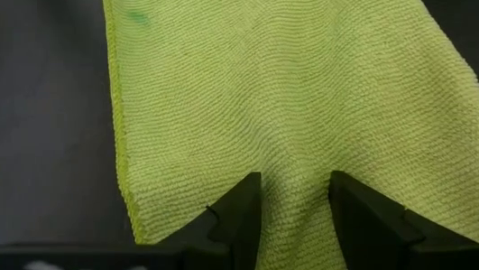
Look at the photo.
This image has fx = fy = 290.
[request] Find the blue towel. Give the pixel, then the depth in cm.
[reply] Not in view
